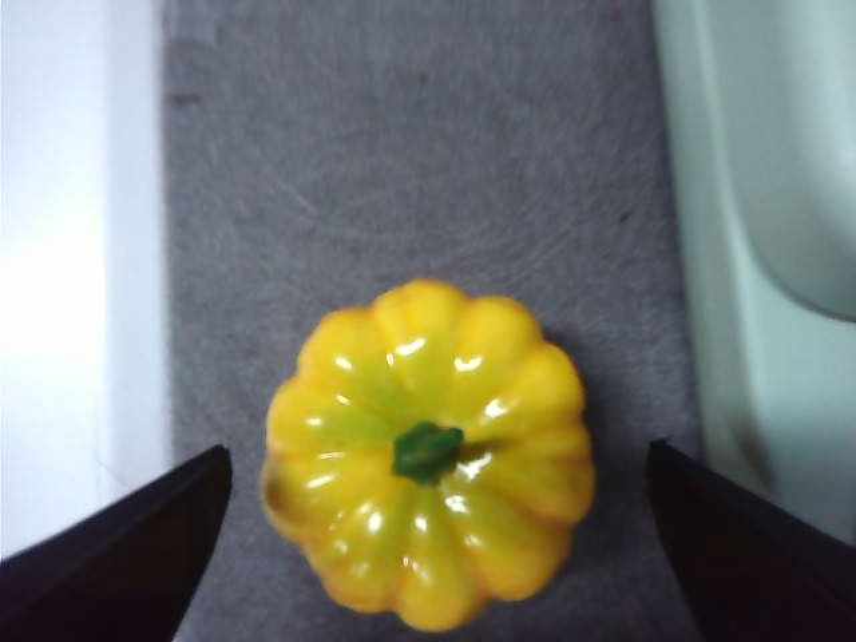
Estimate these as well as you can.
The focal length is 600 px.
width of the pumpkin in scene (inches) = 3
